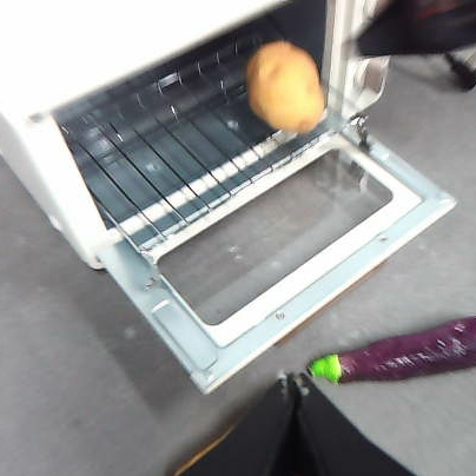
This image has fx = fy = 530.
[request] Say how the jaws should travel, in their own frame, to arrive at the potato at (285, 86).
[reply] left by 0.8 cm, up by 6.8 cm, forward by 39.9 cm
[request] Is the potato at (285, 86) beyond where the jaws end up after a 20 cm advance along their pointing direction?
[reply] yes
